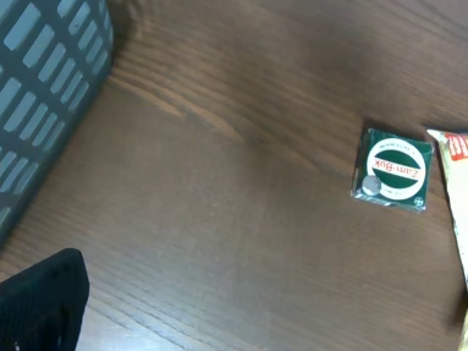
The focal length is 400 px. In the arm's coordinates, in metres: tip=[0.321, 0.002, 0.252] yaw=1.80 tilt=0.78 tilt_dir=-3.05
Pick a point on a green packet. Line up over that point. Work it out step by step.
Green packet: at (392, 157)
Going straight down, the gripper lands at: (230, 263)
Gap right in the image ~ 0.140 m
Gap up in the image ~ 0.094 m
Image right, in the arm's axes = (cos(yaw), sin(yaw)) = (cos(1.80), sin(1.80)) = (-0.227, 0.974)
Image up, in the arm's axes = (-sin(yaw), cos(yaw)) = (-0.974, -0.227)
Move = gap right * image right + gap up * image up = 0.140 * (-0.227, 0.974) + 0.094 * (-0.974, -0.227) = (-0.123, 0.115) m
Target = tip + move = (0.321, 0.002) + (-0.123, 0.115) = (0.198, 0.117) m
Length of the move = sqrt((-0.123)**2 + 0.115**2) = 0.168 m
Lined up already (within 0.02 m)? 0.168 >= 0.02, so no
